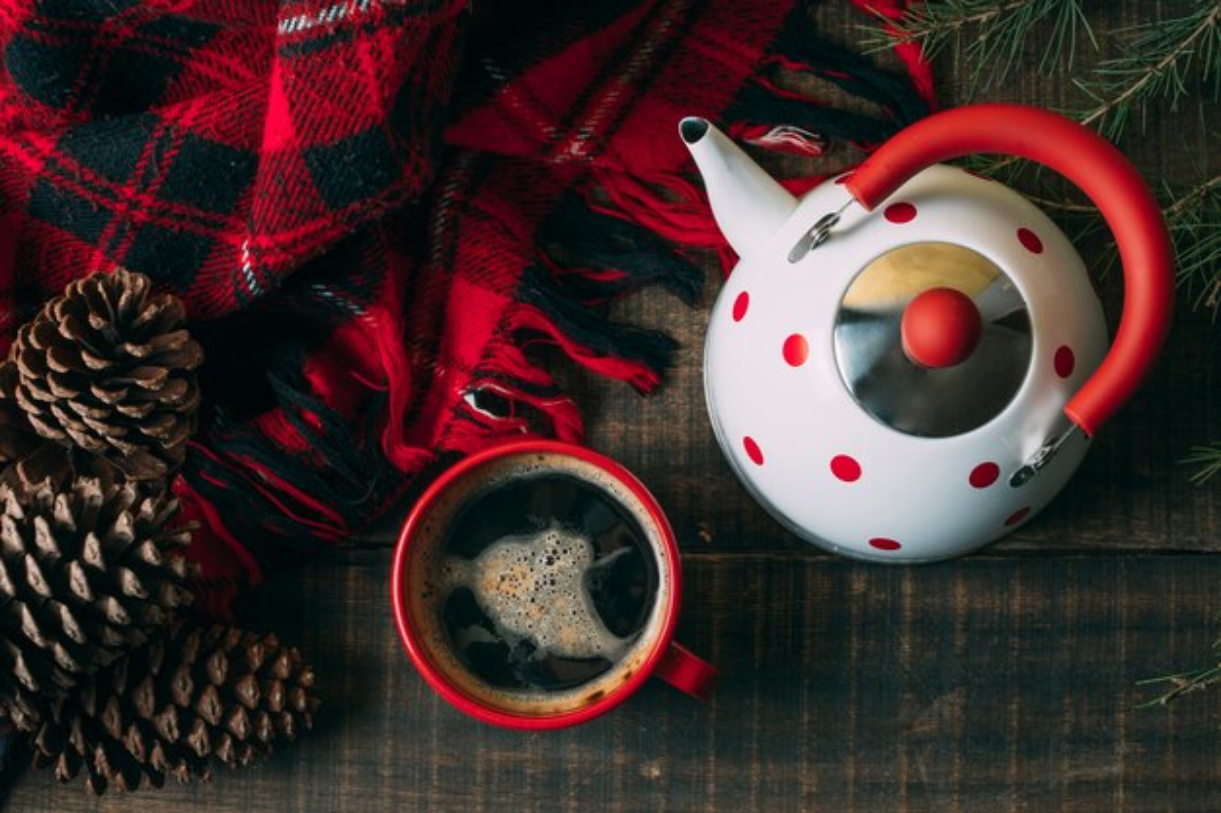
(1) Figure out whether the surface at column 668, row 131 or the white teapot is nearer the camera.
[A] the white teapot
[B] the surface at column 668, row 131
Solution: A
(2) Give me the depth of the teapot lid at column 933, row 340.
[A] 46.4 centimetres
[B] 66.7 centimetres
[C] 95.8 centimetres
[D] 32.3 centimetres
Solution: B
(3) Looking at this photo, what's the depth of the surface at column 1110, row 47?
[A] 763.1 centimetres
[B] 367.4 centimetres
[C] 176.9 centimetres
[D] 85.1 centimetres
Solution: D
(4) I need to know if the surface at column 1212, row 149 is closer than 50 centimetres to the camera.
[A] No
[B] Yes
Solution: A
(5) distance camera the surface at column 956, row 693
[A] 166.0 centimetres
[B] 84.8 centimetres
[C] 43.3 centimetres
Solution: B
